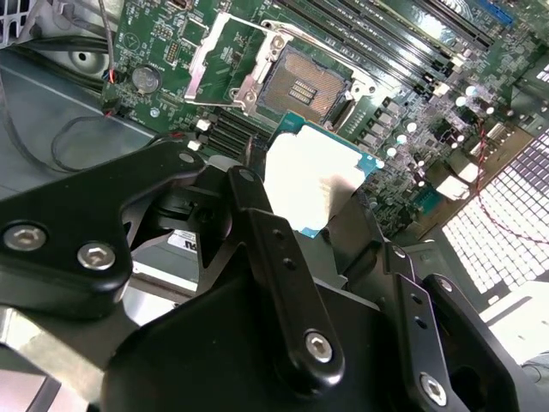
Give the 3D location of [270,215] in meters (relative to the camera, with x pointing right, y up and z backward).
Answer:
(-0.001, -0.003, -0.095)

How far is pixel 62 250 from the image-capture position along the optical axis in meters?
0.061

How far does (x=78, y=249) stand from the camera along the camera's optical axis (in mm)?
63

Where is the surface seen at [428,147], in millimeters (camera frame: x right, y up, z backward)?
(136, 50, -298)

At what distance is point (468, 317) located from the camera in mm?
101

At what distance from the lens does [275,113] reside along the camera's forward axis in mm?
281

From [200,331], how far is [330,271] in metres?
0.234

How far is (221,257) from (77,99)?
248 mm

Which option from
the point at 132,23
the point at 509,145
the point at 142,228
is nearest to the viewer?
the point at 142,228

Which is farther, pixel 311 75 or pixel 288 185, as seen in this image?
pixel 311 75

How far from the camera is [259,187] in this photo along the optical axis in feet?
0.366

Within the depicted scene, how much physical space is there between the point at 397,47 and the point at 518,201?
144 millimetres

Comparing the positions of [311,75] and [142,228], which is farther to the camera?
[311,75]

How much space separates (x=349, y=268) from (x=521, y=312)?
0.157 metres

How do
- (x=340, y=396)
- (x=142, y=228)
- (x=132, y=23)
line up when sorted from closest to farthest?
(x=340, y=396)
(x=142, y=228)
(x=132, y=23)

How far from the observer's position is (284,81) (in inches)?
10.43

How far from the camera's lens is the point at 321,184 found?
0.150 metres

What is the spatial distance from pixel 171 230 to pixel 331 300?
53 mm

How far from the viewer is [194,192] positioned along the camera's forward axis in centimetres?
10.3

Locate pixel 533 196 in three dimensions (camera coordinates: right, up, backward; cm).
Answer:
(18.4, 0.6, -23.7)

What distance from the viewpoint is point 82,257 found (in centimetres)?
6.2

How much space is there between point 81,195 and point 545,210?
10.69 inches

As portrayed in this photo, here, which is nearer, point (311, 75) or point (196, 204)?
point (196, 204)
